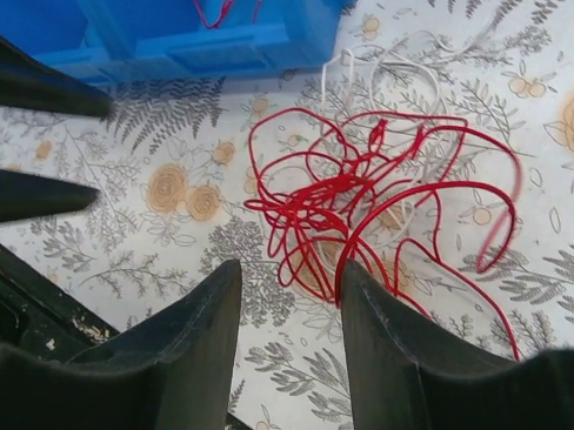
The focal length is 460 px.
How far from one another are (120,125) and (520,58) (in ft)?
1.034

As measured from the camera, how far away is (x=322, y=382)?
0.267 meters

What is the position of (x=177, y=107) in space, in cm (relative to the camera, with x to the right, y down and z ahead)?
(-8.9, -8.7, 37.6)

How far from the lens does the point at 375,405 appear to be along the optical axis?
8.6 centimetres

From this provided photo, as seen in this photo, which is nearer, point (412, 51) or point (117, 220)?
point (412, 51)

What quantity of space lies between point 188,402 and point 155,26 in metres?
0.323

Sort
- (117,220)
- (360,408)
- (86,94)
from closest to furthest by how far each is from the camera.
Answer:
(360,408) → (86,94) → (117,220)

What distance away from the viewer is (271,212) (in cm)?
31.0

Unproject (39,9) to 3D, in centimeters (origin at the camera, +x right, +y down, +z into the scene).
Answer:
(-22.5, -18.6, 41.8)

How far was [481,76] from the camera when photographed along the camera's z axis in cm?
26.4

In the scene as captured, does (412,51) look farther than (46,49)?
No

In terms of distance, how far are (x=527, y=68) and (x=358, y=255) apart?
0.464 feet

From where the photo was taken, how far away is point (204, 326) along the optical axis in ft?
0.301

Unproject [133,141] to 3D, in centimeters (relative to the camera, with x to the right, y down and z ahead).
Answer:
(-13.0, -6.2, 39.2)

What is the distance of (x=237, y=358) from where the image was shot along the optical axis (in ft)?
0.975

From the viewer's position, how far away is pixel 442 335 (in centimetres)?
8.7

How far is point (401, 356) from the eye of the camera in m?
0.074

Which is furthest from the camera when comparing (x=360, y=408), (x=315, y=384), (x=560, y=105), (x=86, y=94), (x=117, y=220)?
(x=117, y=220)

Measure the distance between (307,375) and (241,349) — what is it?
4.9 centimetres

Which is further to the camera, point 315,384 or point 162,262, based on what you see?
point 162,262

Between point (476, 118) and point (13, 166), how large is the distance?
440 millimetres

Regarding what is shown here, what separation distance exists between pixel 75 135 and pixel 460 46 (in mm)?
341

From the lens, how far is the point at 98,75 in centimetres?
37.8
